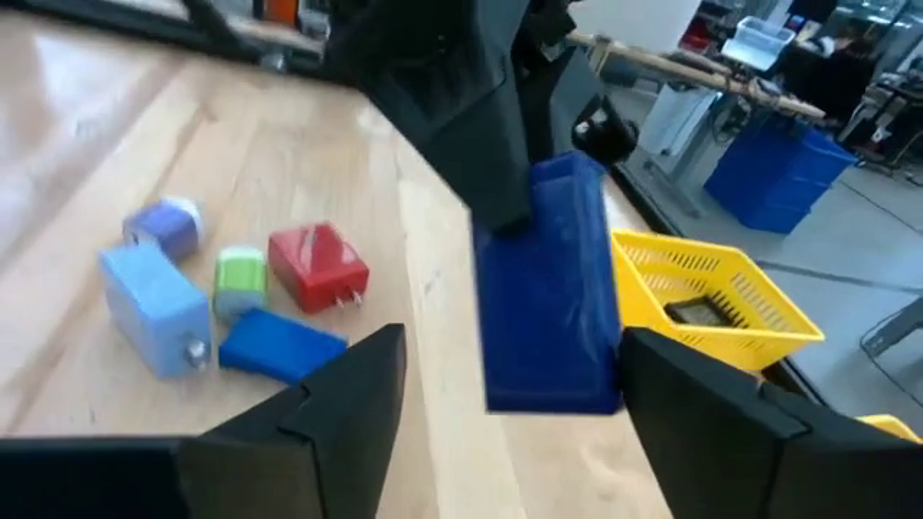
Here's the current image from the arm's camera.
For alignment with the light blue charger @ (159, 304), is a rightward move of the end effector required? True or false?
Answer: False.
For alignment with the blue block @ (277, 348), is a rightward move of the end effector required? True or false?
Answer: False.
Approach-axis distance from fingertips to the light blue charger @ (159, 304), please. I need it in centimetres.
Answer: 10.6 cm.
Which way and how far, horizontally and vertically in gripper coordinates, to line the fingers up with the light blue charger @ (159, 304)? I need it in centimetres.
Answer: 15.8 cm to the left, 4.3 cm down.
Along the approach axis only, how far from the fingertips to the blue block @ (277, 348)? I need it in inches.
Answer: 5.1 in.
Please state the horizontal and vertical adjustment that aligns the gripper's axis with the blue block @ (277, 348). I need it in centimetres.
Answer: 11.4 cm to the left, 8.0 cm down.
